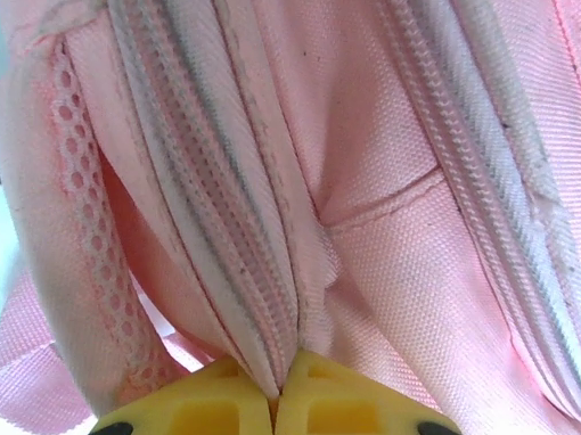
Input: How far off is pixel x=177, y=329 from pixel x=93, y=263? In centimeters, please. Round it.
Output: Looks like 2cm.
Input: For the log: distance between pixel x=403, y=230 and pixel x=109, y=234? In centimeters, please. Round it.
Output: Roughly 5cm in a straight line.
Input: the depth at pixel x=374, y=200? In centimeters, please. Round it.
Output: Depth: 9cm.
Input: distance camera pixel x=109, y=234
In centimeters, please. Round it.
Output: 8cm.
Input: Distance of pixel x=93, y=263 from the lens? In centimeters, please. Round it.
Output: 7cm from the camera.
